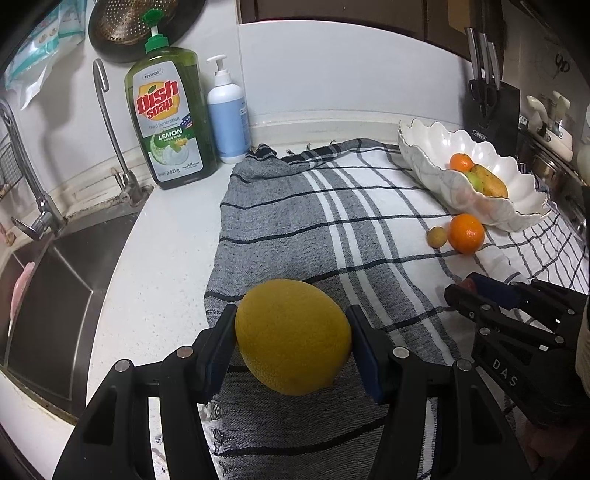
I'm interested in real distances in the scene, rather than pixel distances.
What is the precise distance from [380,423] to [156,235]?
298mm

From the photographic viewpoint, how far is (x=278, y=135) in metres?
0.382

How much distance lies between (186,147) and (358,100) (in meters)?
0.326

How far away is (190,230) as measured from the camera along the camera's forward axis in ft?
0.818

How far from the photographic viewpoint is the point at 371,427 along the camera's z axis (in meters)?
0.107

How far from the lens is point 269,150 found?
323 mm

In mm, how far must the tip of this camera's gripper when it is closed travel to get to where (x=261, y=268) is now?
77

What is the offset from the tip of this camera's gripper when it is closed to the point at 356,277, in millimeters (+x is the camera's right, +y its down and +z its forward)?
(55, -12, 60)

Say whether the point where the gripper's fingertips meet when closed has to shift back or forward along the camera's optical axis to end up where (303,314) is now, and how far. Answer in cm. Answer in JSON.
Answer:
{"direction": "back", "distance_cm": 4.2}

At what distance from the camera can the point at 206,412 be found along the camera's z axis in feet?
0.386

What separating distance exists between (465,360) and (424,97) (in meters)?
0.526

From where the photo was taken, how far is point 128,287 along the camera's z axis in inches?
7.70

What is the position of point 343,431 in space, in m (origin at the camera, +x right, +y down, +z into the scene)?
(0.032, 0.114, 0.108)

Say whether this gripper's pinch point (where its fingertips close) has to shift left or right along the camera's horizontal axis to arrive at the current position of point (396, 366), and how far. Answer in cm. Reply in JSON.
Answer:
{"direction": "right", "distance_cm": 3.6}

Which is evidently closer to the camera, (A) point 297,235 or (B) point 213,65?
(A) point 297,235

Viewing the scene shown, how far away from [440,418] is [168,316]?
204 millimetres

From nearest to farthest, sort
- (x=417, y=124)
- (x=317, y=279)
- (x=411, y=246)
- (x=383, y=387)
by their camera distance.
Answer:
(x=383, y=387), (x=317, y=279), (x=411, y=246), (x=417, y=124)

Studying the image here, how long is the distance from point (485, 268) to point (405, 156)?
0.182 metres

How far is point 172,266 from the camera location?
212 mm

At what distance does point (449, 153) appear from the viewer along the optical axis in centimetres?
33.3

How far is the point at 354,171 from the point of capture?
0.315 m

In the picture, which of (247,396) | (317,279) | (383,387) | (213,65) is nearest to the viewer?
(383,387)

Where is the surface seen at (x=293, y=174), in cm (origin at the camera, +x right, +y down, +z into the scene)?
(0.1, -10.9, 31.2)

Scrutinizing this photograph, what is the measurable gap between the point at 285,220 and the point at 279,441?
205 mm

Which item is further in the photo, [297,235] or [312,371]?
[297,235]

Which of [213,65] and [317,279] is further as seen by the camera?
[213,65]

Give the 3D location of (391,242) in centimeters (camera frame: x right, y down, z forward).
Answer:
(10.1, -0.9, 21.7)
